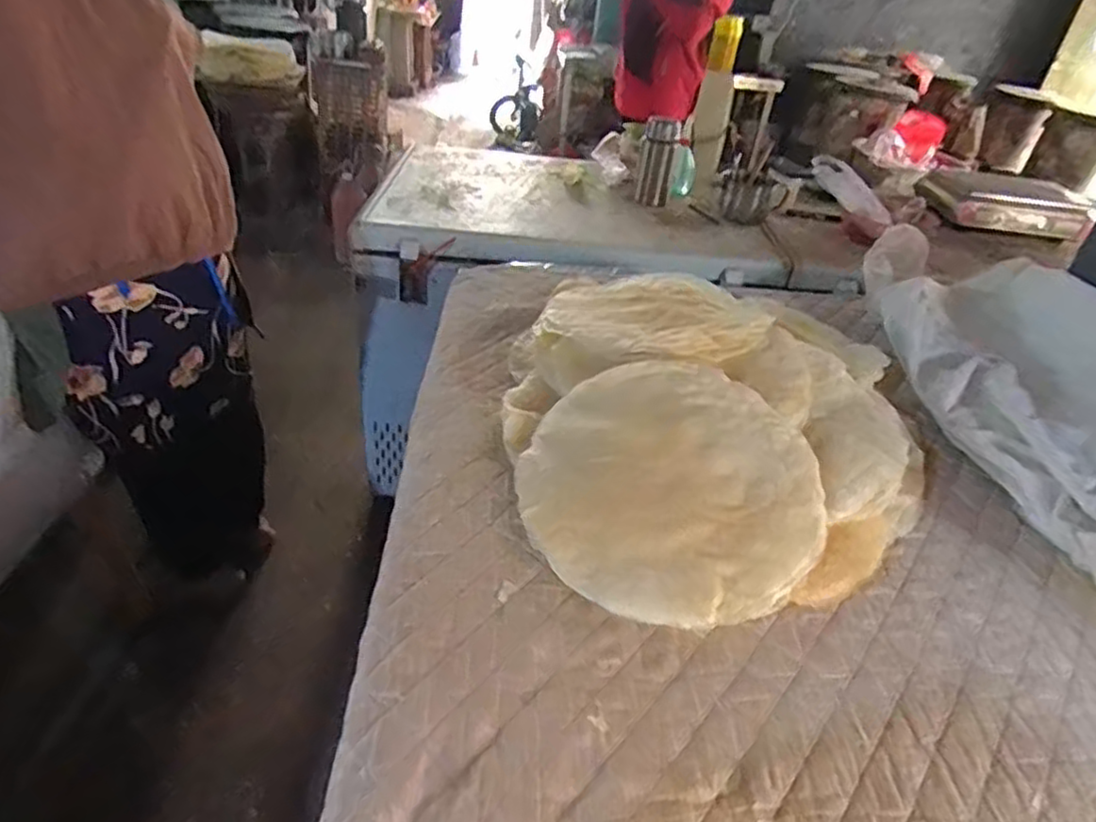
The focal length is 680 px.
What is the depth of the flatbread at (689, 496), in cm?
82.7
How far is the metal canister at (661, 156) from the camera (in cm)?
168.8
